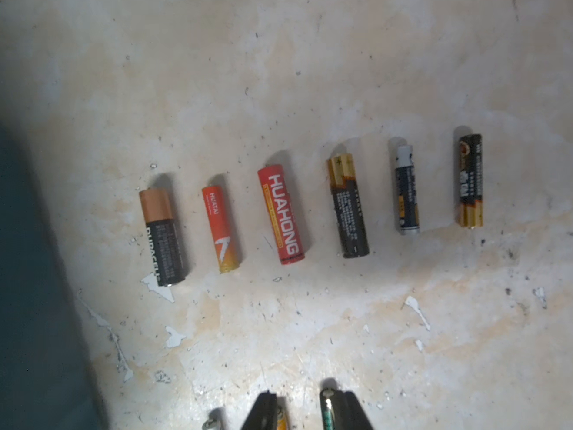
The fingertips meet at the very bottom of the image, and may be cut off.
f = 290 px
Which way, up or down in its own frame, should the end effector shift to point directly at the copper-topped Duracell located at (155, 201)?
Up.
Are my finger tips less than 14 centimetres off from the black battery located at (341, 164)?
Yep.
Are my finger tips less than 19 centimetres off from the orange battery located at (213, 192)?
Yep.
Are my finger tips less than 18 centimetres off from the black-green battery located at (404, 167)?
Yep.
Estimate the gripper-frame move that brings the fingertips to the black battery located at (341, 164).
Right: 1.9 centimetres, then up: 5.6 centimetres, then forward: 8.4 centimetres.
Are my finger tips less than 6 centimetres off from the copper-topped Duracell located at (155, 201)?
Nope.
